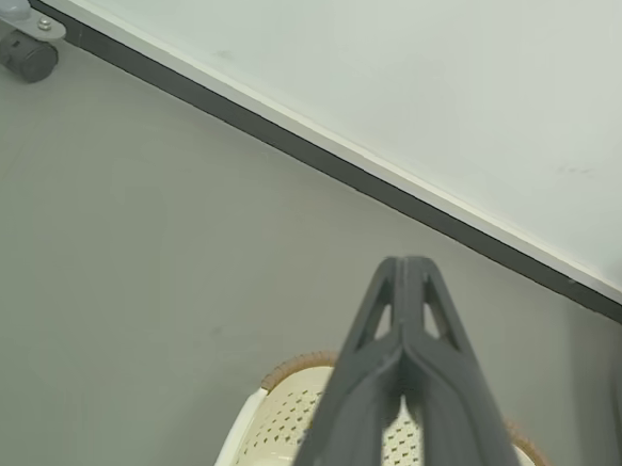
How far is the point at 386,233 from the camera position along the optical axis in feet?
2.545

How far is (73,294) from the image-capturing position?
0.551 meters

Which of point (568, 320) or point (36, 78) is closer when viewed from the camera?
point (36, 78)

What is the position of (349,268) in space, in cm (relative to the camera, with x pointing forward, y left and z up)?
(70.8, -5.5, -4.8)

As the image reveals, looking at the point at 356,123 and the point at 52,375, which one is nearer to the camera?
the point at 52,375

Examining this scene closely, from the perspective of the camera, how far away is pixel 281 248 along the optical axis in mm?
686

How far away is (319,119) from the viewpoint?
0.741m

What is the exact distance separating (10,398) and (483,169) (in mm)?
610

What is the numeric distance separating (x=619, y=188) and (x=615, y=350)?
301mm

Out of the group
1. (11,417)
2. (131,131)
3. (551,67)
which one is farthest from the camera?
(131,131)

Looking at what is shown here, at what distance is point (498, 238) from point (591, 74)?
279mm

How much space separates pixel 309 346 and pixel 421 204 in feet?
1.008

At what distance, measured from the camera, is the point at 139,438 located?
48.9 centimetres

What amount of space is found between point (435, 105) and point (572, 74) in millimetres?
176

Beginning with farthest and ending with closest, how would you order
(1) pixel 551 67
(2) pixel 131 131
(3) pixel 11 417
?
(2) pixel 131 131 → (1) pixel 551 67 → (3) pixel 11 417

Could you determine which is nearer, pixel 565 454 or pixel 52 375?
pixel 52 375

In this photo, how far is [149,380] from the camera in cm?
52.6

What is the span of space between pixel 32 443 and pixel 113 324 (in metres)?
0.128

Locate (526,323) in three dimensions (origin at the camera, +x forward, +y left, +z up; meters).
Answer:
(0.767, -0.341, -0.143)

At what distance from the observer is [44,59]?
2.224 feet

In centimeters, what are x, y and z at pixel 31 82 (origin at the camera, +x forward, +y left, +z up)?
(69.0, 33.8, 18.4)

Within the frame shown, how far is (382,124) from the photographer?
71.7 centimetres

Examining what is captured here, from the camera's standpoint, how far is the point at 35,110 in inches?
26.40
